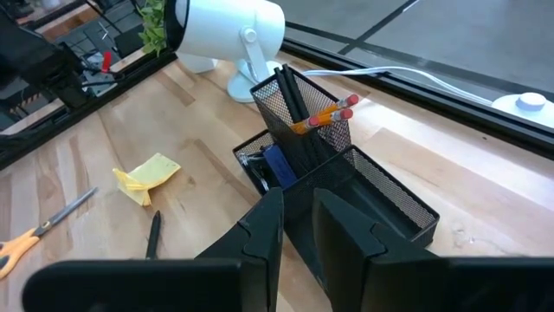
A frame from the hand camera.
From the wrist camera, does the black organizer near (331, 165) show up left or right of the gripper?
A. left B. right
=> B. right
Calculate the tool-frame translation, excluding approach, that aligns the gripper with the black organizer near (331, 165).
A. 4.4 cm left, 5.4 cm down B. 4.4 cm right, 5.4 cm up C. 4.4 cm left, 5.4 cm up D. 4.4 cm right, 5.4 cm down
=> D. 4.4 cm right, 5.4 cm down
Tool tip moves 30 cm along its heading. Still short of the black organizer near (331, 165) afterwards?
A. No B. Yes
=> A. No
